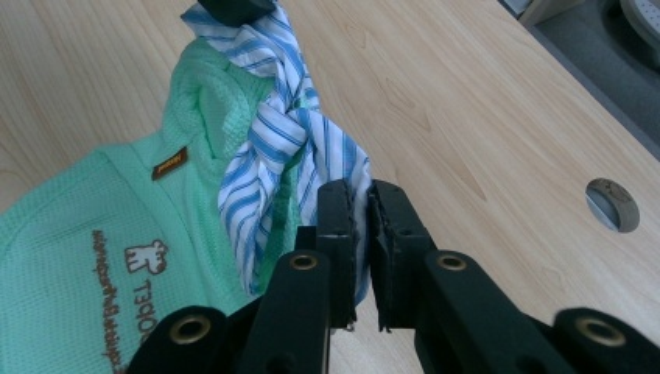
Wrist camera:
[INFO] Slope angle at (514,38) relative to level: 0 degrees
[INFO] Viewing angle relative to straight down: 26 degrees
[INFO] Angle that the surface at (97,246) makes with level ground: 2 degrees
